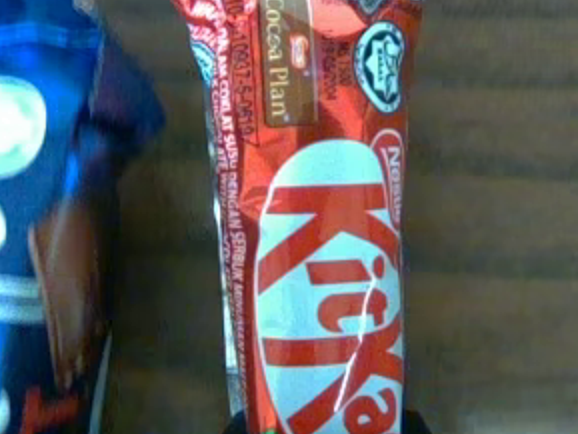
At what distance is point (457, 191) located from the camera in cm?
9.7

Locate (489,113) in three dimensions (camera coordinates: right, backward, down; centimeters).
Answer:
(3.0, -9.7, -1.6)

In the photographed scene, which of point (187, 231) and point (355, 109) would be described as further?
point (187, 231)

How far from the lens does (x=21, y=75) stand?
0.073m

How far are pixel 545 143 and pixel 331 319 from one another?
48 mm

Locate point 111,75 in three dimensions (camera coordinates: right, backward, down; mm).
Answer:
(-21, -76, -16)

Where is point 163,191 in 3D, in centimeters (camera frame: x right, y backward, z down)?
(-1.9, -10.0, -0.4)

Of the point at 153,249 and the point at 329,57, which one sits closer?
the point at 329,57

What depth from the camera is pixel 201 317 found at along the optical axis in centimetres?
10.1

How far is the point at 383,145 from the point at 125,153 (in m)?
0.033

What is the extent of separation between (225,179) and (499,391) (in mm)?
56

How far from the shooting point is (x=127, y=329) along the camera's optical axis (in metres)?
0.102

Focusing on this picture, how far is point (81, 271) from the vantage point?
76mm

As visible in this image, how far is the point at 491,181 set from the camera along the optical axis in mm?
97

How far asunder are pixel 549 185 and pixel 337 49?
0.148 feet

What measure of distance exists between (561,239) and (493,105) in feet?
0.075

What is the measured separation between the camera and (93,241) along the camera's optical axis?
3.04 inches

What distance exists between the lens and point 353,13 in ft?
0.230

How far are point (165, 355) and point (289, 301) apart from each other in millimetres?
38

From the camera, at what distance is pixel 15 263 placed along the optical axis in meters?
0.072

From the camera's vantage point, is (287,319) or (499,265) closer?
(287,319)
